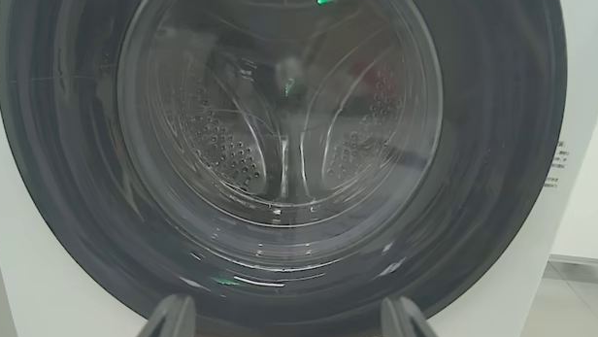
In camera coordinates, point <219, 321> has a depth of 0.483m.
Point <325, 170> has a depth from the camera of 0.513m.
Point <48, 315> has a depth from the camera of 0.537m.
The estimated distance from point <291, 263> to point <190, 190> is 0.134m.
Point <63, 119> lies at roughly 0.461m from the camera.
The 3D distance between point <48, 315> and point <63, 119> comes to 0.240m.
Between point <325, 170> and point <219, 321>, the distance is 0.196m.
